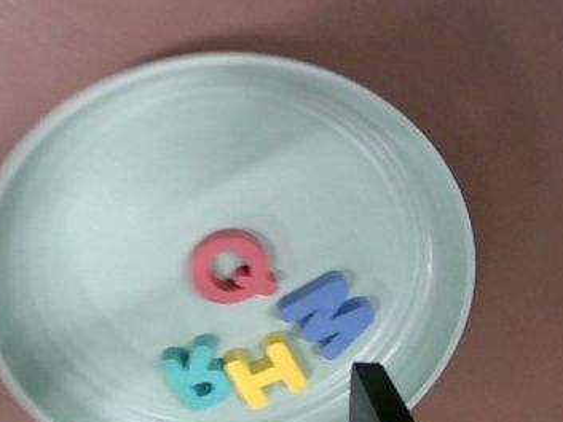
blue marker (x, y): Blue marker not visible
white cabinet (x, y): Can't see any white cabinet
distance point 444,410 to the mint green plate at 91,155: 0.21 metres
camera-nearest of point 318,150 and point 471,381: Point 318,150
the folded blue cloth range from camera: No folded blue cloth visible
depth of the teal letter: 0.29 metres
